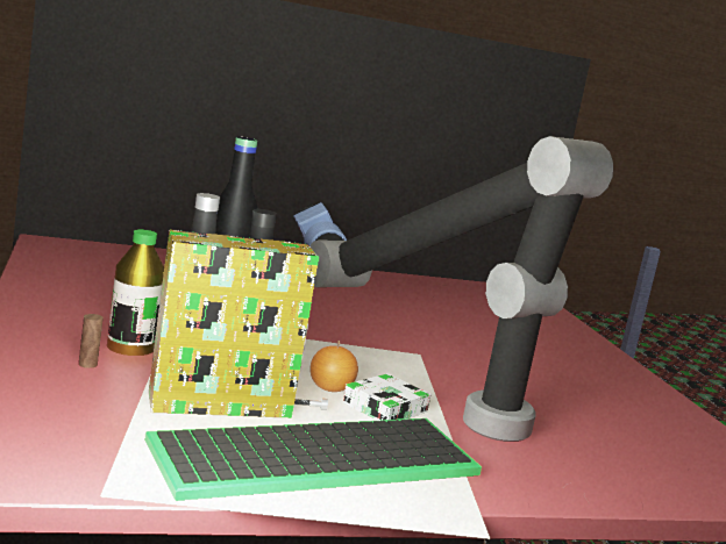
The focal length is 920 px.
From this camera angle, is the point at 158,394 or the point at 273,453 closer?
the point at 273,453

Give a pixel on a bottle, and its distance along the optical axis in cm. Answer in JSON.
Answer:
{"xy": [136, 298], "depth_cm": 122.9}

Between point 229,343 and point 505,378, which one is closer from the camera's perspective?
point 229,343

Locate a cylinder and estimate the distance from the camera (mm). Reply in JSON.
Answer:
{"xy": [90, 341], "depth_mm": 1177}

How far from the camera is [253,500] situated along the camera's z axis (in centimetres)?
93.5

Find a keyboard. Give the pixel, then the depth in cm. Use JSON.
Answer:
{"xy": [304, 457], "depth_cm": 100.7}

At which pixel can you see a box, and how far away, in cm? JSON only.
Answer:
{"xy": [230, 326], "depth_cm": 108.4}

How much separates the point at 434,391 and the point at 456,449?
0.223 m

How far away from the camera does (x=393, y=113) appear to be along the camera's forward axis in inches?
72.26

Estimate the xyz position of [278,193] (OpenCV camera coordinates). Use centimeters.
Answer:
(-16.7, -15.6, 182.7)

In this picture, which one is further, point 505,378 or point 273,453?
point 505,378

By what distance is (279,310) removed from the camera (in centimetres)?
109.5

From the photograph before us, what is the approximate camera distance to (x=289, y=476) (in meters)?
0.967

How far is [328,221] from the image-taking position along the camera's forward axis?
149.4 centimetres

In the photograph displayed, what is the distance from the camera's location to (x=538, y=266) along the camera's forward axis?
1134 millimetres

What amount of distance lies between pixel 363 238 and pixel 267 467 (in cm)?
44.3

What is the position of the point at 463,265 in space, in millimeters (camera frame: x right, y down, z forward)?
(215, -14, 1967)

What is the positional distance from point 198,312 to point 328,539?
1.157 meters

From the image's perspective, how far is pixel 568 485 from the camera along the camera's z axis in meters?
1.089

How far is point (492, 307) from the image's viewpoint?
117.1 cm

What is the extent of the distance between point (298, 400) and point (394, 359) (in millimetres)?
273
